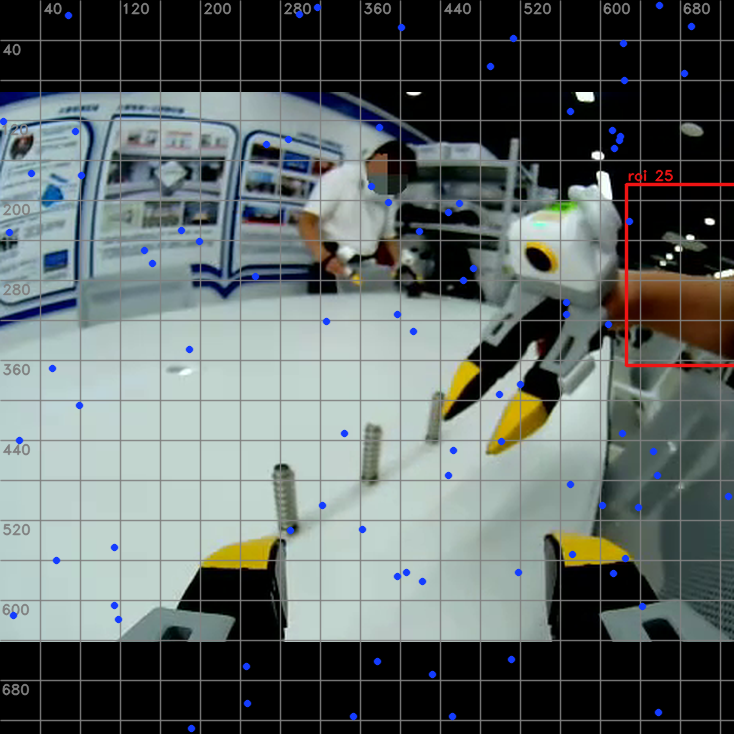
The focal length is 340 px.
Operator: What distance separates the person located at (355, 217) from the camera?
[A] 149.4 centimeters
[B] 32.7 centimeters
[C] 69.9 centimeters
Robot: A
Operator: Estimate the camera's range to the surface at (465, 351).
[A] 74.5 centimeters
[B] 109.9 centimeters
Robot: A
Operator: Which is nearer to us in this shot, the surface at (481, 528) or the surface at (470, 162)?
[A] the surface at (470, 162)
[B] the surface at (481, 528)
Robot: B
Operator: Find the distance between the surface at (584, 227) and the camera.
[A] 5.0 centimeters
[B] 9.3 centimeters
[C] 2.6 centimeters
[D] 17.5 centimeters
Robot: D
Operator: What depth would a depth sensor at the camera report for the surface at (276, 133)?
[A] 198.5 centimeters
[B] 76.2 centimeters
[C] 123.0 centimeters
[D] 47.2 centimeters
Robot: A
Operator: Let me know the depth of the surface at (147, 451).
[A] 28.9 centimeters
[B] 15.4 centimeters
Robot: A
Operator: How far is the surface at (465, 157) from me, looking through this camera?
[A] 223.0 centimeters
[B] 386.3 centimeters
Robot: A
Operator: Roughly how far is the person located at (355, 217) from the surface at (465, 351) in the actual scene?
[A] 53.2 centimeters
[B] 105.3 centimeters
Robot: B
